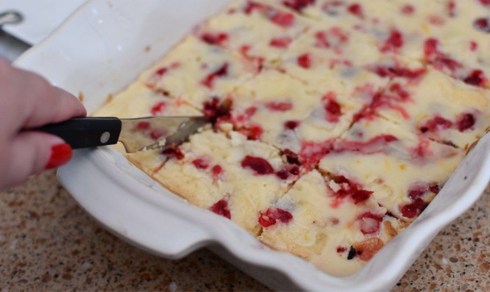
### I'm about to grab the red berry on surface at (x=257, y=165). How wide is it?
1.0 cm.

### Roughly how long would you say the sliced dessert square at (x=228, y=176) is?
7.9 cm.

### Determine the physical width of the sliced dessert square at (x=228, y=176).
5.3 cm.

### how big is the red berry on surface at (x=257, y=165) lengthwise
2.1 cm.

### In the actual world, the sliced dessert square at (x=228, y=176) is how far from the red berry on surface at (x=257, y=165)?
2.0 cm.

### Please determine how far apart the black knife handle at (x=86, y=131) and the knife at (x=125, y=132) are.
4.9 cm.

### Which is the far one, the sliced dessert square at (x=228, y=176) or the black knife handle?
The sliced dessert square.

